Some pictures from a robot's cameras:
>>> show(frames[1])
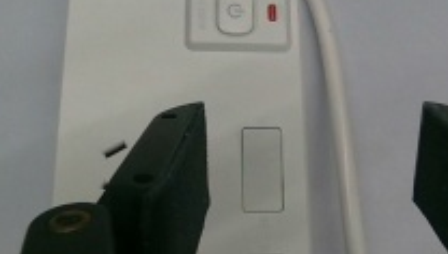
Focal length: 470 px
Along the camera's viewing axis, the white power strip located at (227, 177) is 16.1 centimetres out.
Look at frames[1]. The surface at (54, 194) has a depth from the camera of 16.0 centimetres.
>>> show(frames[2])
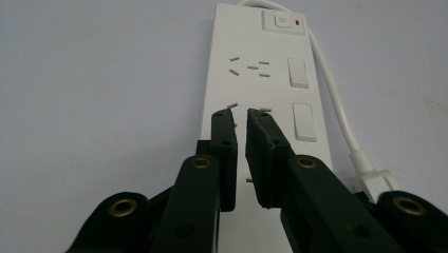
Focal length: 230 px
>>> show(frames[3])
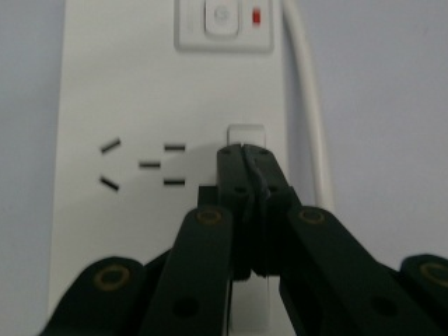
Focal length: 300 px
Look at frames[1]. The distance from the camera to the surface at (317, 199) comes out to 18.2 centimetres.
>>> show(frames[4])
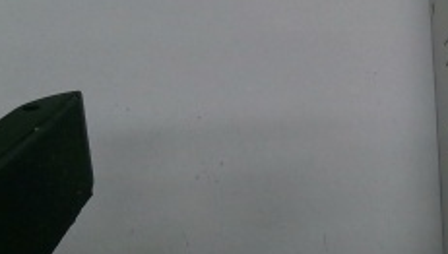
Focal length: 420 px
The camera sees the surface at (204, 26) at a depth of 17.0 centimetres.
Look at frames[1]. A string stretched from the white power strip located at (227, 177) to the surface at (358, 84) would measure 7.4 centimetres.
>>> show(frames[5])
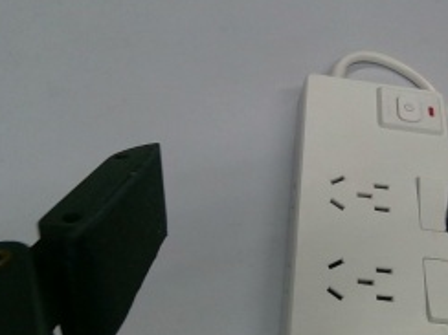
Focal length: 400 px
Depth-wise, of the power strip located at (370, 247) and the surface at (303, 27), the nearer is the power strip located at (370, 247).
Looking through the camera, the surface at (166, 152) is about 24.0 centimetres away.
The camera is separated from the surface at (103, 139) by 24.5 centimetres.
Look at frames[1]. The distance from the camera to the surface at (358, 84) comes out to 19.4 centimetres.
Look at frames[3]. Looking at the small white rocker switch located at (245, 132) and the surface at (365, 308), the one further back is the small white rocker switch located at (245, 132).
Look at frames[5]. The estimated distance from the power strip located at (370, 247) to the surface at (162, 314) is 10.6 centimetres.
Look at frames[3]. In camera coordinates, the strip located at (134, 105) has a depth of 11.3 centimetres.
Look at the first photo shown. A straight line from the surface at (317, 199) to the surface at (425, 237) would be 4.7 centimetres long.
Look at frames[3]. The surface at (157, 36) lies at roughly 11.6 centimetres from the camera.
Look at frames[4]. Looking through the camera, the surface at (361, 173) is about 14.4 centimetres away.
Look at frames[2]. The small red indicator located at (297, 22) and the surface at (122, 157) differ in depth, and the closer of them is the surface at (122, 157).
